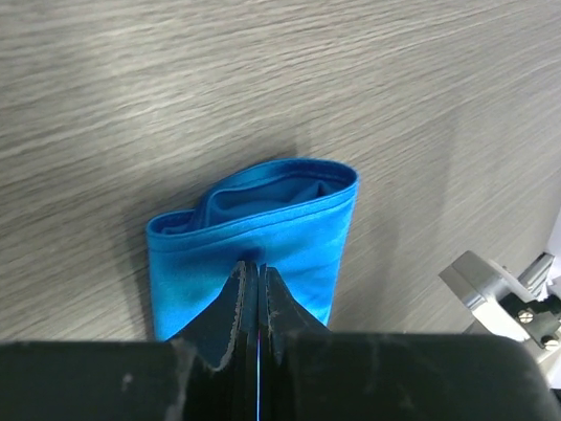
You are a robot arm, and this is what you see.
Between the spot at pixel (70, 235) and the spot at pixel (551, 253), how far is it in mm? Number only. 717
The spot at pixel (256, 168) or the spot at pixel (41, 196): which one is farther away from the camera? spot at pixel (256, 168)
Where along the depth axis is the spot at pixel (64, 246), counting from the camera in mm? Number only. 125
